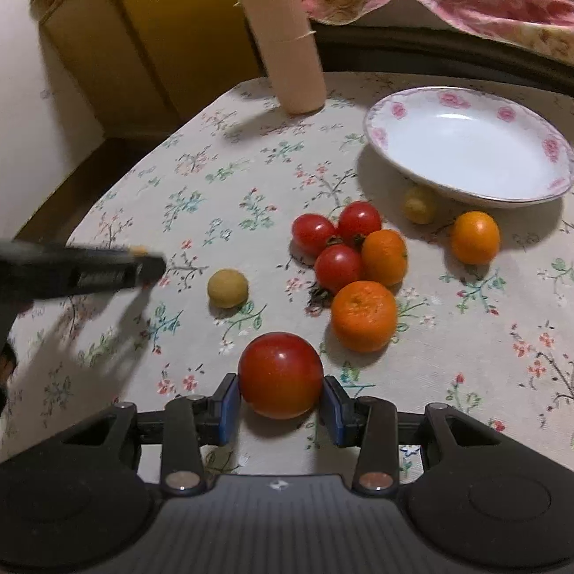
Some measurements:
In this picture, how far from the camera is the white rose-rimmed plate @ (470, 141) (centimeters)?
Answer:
About 23.0 centimeters.
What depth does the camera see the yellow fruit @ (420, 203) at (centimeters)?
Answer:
It's about 19.0 centimeters away.
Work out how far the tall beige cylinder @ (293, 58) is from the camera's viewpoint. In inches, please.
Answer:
Looks like 10.5 inches.
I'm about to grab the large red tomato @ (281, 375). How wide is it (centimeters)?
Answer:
That'd be about 3.5 centimeters.
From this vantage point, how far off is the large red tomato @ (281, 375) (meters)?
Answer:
0.125 meters, roughly.
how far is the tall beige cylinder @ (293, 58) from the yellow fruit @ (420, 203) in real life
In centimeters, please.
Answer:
It's about 21.7 centimeters.
